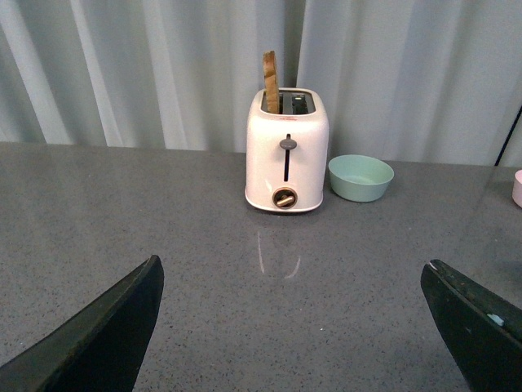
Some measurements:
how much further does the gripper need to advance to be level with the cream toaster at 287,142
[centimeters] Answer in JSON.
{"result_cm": 35.7}
